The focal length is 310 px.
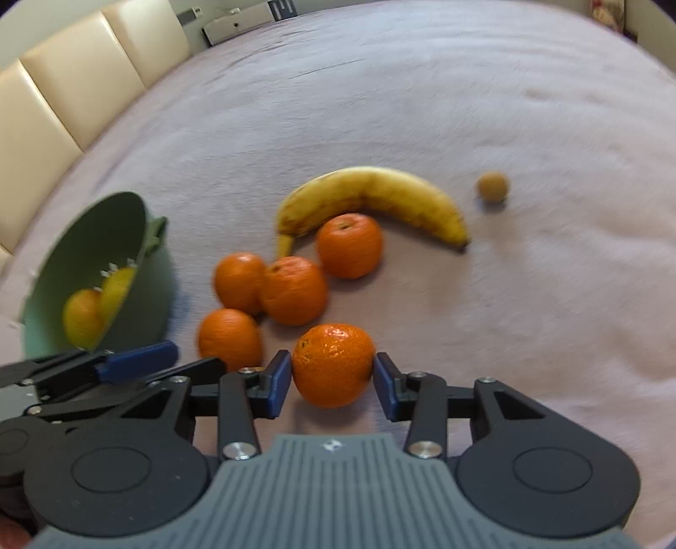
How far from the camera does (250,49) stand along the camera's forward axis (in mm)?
826

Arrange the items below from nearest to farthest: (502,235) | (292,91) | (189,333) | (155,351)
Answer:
(155,351)
(502,235)
(189,333)
(292,91)

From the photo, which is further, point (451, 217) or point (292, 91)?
point (292, 91)

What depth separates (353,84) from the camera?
40.8 centimetres

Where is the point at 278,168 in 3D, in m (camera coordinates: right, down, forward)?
(-0.060, -0.128, 0.326)

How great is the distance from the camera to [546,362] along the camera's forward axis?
0.15 meters

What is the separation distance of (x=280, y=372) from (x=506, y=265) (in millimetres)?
163

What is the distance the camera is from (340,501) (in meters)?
0.04

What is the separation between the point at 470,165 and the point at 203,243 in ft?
0.86

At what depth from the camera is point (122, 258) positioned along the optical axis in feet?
1.01

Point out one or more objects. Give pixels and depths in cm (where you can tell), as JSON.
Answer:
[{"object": "orange", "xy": [333, 364], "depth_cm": 13.6}, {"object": "banana", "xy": [372, 198], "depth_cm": 22.9}, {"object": "cream padded headboard", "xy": [63, 93]}]

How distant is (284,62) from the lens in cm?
59.0

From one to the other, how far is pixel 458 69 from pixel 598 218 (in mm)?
331

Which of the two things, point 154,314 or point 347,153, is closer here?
point 154,314

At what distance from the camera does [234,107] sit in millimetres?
493

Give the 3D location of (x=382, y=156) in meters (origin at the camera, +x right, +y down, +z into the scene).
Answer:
(0.048, -0.125, 0.288)

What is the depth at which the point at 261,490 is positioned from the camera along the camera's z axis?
0.04m

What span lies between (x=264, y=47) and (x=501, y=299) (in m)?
1.00
